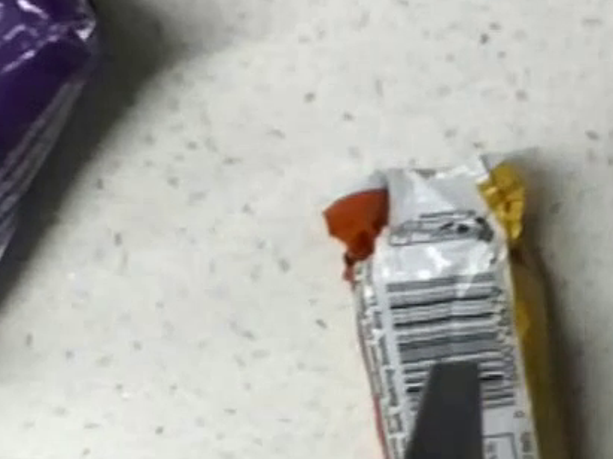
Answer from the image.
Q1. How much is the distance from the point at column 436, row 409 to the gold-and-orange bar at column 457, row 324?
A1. 0.102 metres

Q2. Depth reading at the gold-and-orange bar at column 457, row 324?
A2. 0.239 metres

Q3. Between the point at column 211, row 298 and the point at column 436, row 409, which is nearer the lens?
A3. the point at column 436, row 409

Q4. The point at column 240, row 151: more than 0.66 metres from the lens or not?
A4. nope

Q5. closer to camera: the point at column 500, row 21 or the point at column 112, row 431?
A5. the point at column 500, row 21

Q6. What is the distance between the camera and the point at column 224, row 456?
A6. 0.292 metres

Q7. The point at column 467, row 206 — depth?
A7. 0.239 metres

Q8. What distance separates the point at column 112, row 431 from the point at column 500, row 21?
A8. 0.148 metres

